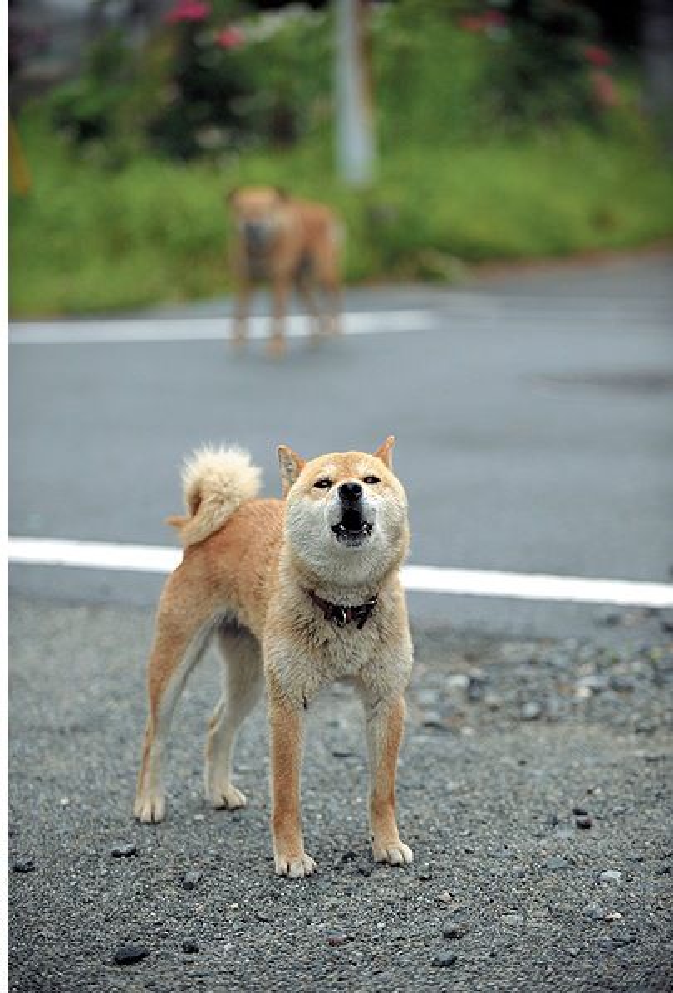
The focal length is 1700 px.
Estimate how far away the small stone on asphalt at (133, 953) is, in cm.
389.8
